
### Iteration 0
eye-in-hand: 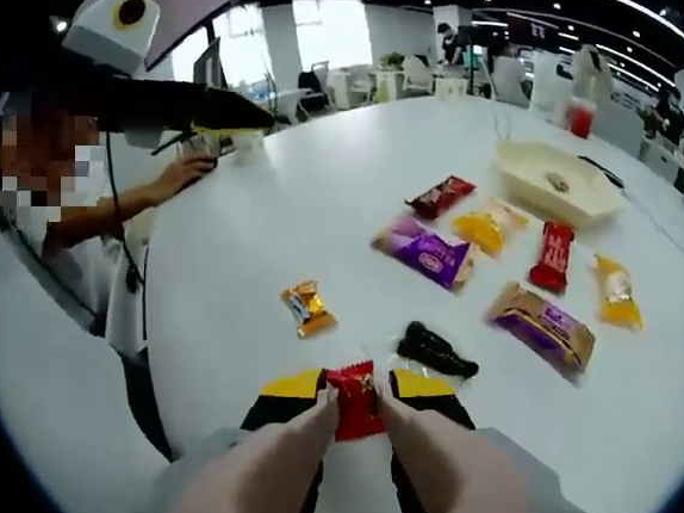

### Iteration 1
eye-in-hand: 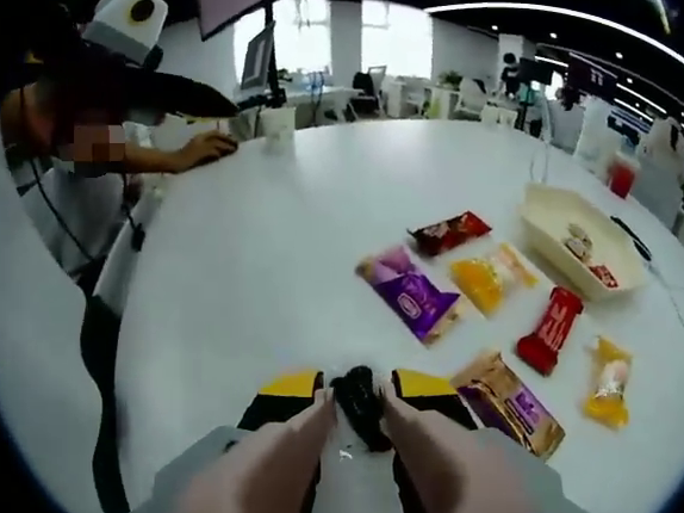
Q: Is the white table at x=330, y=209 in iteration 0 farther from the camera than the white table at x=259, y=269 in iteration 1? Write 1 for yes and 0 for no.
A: 1
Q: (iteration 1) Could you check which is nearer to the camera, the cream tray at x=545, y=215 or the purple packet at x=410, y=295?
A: The purple packet.
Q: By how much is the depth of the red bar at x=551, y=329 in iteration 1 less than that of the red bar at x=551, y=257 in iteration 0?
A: 2.7 cm.
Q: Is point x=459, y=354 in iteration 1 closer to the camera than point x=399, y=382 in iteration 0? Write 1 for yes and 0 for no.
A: 0
